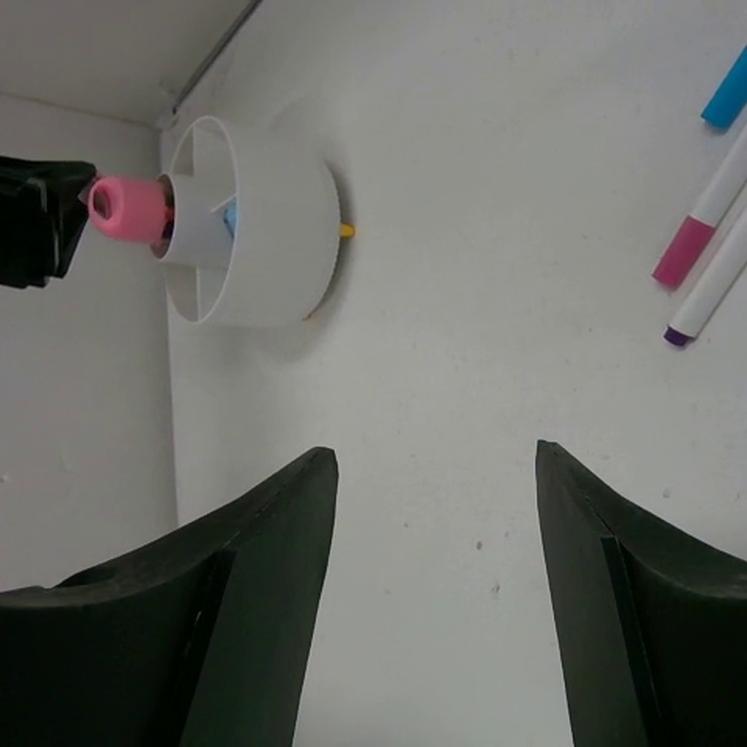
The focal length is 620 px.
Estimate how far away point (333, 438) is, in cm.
48.7
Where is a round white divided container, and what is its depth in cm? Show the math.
Location: (262, 276)
Edge pixels: (244, 326), (258, 132)
Apparent span = √((258 − 244)² + (326 − 132)²) = 195 px
Real span ≈ 13.7 cm
Distance = focal length × real span / apparent span = 620 × 13.7 / 195 = 43.6 cm
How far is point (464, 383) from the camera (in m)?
0.377
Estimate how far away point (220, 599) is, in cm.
7.6
